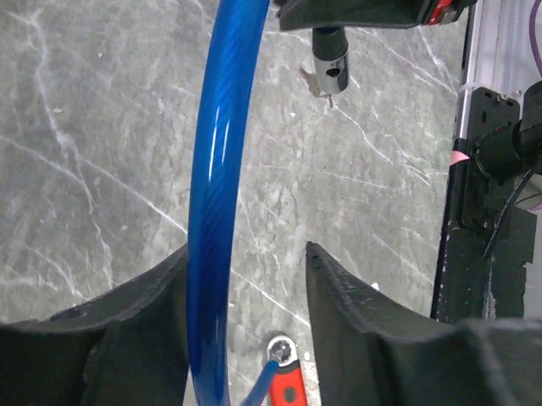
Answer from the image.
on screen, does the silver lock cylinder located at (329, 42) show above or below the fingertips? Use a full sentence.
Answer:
The silver lock cylinder located at (329, 42) appears above the fingertips in the photo.
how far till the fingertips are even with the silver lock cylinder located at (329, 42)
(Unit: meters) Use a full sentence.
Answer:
Looking down the gripper's axis, the fingertips are behind the silver lock cylinder located at (329, 42) by 0.154 m.
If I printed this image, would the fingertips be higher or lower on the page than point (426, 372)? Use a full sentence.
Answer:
In the image, the fingertips appear higher than point (426, 372).
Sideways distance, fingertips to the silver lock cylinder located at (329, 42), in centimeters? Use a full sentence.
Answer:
The side offset from the fingertips to the silver lock cylinder located at (329, 42) works out to 4.4 cm right.
